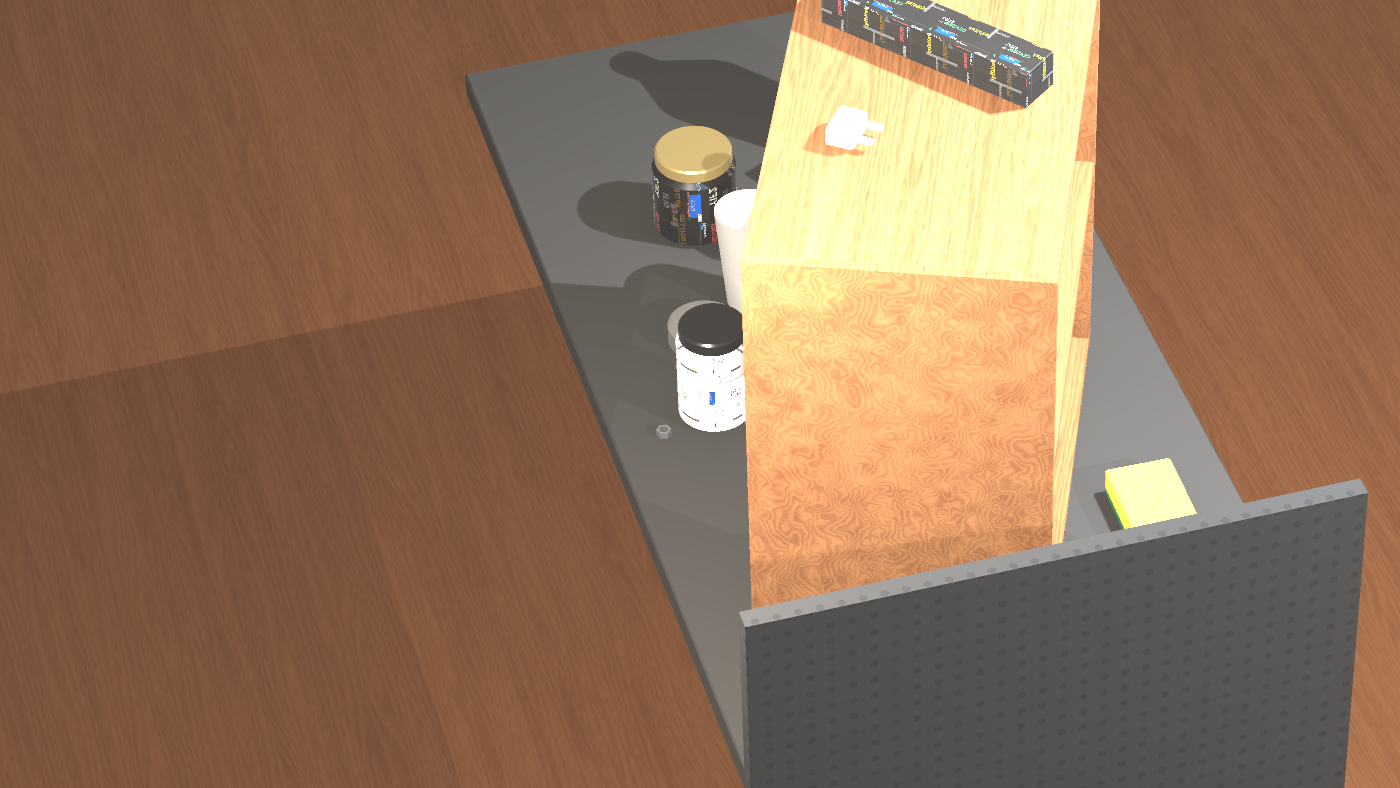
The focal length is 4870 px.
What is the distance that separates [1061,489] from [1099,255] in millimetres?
369

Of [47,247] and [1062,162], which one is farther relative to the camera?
[47,247]

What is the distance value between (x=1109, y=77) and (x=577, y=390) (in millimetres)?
946

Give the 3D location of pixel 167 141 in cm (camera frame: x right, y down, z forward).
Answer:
(-71.9, -34.1, 657.3)

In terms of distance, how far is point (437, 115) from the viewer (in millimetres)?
6598

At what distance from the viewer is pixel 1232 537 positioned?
14.125ft

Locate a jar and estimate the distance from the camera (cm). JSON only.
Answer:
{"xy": [711, 367], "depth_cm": 469.2}

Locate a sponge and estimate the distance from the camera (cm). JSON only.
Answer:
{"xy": [1147, 493], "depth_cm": 462.6}

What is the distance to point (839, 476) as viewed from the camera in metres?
4.380

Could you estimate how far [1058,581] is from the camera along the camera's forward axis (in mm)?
4281

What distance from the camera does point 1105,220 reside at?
20.952 ft

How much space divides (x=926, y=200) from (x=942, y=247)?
0.219ft

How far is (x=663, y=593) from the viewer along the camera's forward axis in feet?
19.279

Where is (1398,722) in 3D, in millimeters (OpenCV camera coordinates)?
(814, 383, 5674)

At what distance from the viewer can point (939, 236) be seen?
4249 millimetres

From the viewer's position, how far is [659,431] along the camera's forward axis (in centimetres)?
474.7

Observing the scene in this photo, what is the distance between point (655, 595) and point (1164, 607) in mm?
1606

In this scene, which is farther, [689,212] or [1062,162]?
[689,212]
